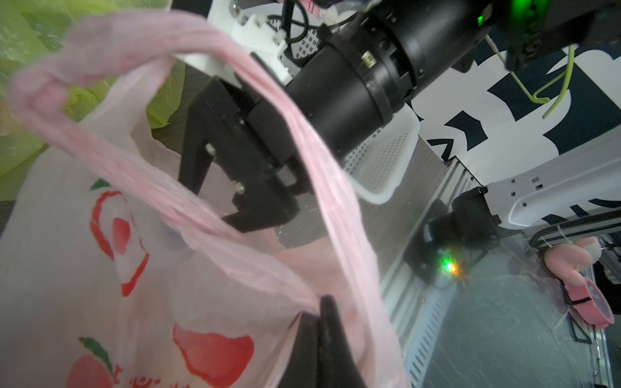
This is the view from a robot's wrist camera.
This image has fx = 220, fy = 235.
> please estimate depth for the spot at pixel (404,153)
No need to be exact.
Looks like 0.37 m.
> how far between the spot at pixel (527,294) and the spot at pixel (572,266)
No need to be exact.
It's about 0.16 m.
> depth of the spot at pixel (572,266)
No need to be exact.
Somewhere near 0.55 m.
> Let me know the depth of the spot at pixel (539,340). No need to be exact.
I'd estimate 0.47 m.
> What's the z-distance of the spot at pixel (527,294) from the camera? No need to be exact.
Its depth is about 0.52 m.
